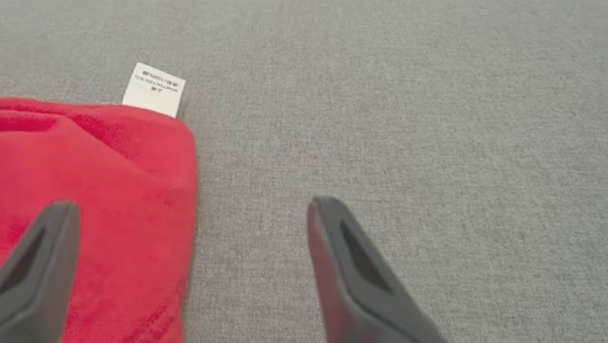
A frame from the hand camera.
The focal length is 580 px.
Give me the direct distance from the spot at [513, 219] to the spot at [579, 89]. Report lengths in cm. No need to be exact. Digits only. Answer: 12
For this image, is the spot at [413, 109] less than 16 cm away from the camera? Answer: Nope.
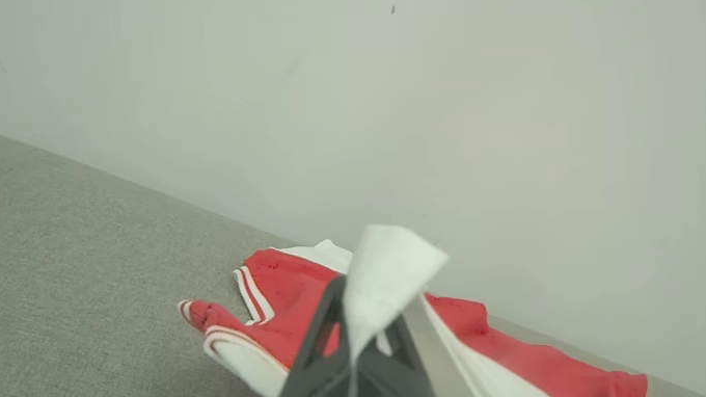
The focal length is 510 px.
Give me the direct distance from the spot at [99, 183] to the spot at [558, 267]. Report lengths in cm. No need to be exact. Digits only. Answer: 61
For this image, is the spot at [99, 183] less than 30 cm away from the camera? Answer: Nope.
